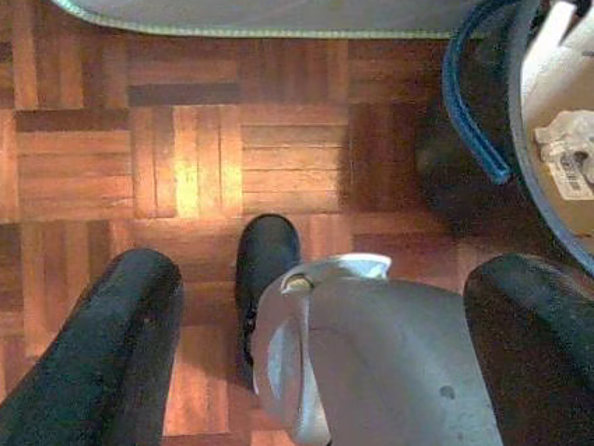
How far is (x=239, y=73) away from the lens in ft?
2.09

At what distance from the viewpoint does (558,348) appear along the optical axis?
7.3 cm

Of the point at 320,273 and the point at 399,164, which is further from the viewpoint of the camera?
the point at 399,164

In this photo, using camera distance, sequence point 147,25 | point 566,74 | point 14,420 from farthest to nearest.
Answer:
point 147,25 > point 566,74 > point 14,420

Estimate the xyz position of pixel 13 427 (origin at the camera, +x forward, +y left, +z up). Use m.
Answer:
(0.059, 0.030, -0.022)

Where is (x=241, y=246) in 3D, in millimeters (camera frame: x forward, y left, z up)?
(636, 62, -27)

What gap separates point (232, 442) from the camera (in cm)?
64.0

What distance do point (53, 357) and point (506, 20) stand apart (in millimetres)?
442

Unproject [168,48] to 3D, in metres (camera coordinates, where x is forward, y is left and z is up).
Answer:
(0.632, 0.141, 0.191)

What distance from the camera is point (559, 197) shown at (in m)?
0.51

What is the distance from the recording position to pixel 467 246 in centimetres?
66.6

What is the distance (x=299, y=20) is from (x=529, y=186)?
0.33 m

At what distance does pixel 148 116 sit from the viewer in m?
0.63

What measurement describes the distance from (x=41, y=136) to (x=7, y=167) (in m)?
0.05

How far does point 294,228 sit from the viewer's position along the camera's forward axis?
2.121 ft

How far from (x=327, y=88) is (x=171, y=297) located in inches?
22.87

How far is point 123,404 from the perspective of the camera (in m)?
0.07

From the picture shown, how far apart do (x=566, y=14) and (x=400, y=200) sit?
0.27 m

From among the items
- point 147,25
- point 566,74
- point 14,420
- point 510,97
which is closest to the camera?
point 14,420

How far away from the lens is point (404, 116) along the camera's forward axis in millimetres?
650

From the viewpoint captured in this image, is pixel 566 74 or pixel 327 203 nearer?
pixel 566 74
